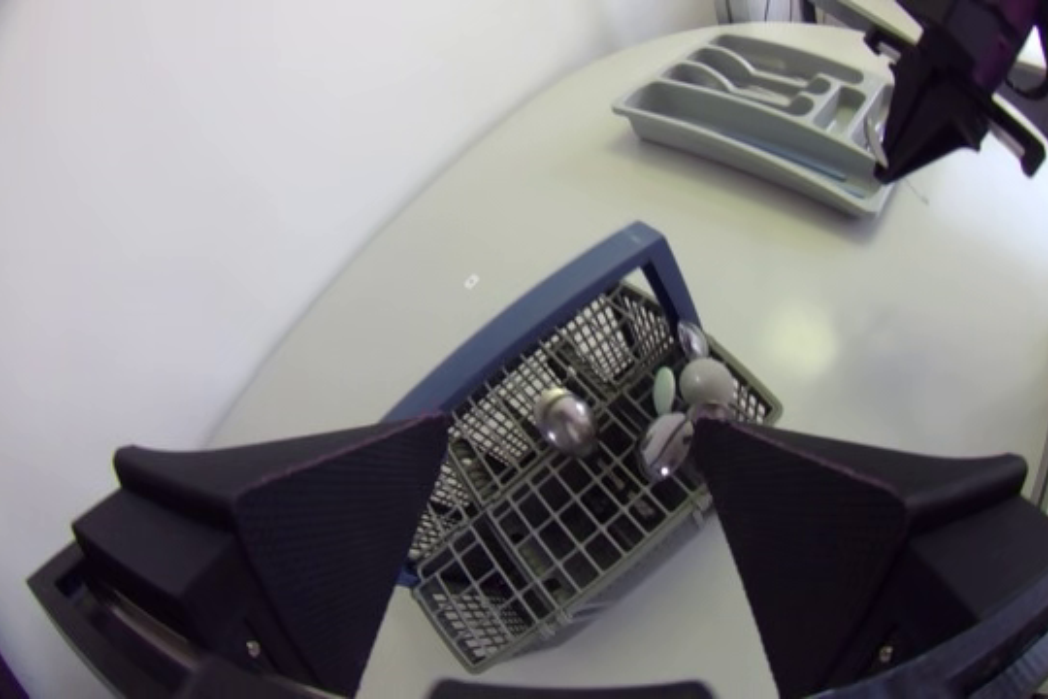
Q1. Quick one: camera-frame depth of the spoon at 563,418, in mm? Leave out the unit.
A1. 217

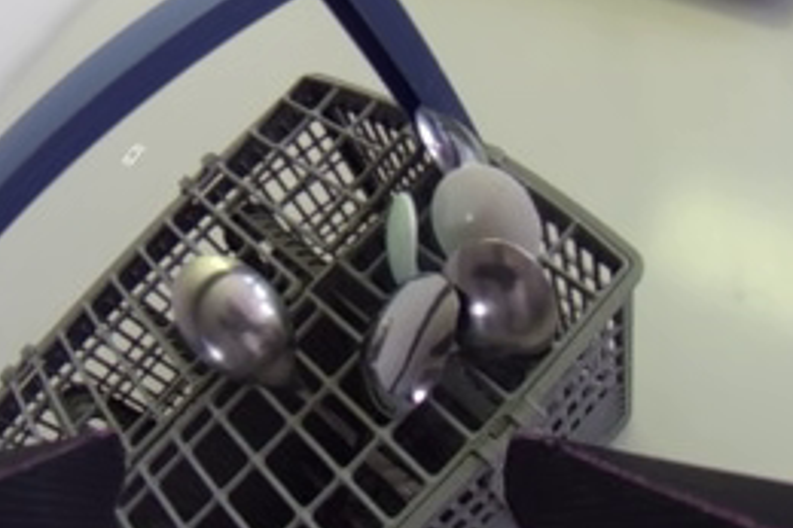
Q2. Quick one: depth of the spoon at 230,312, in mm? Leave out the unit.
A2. 188

